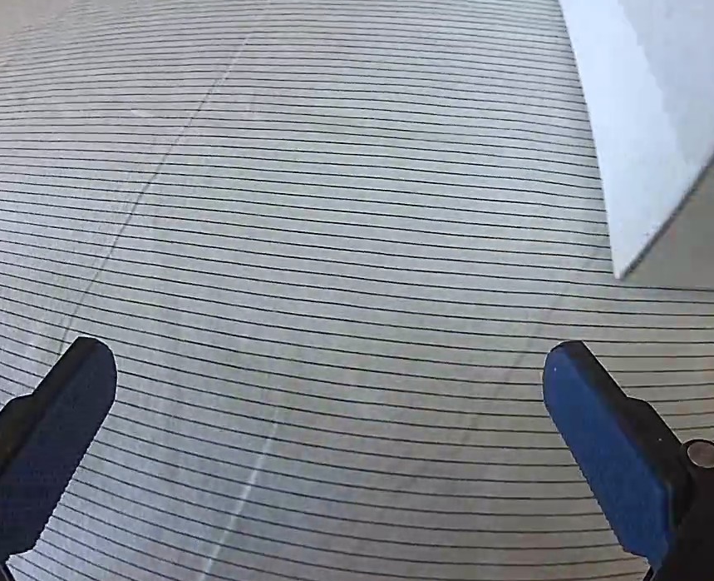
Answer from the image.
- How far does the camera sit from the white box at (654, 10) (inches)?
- ~4.4in
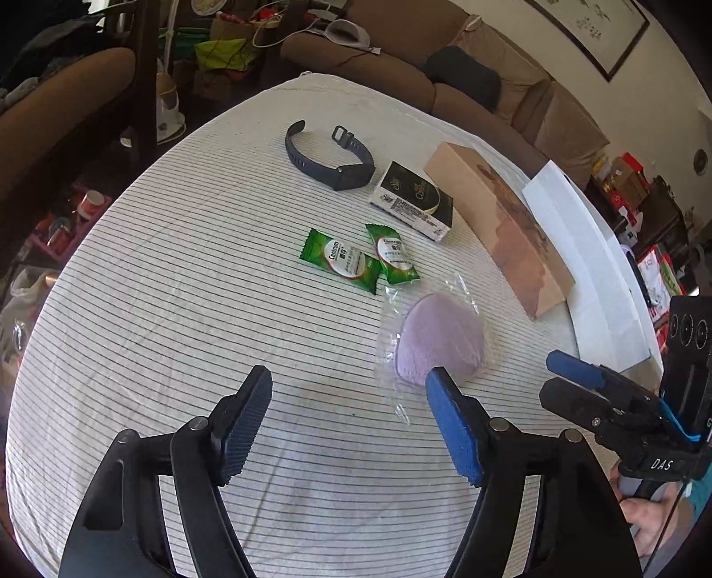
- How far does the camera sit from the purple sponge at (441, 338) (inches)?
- ~6.6in
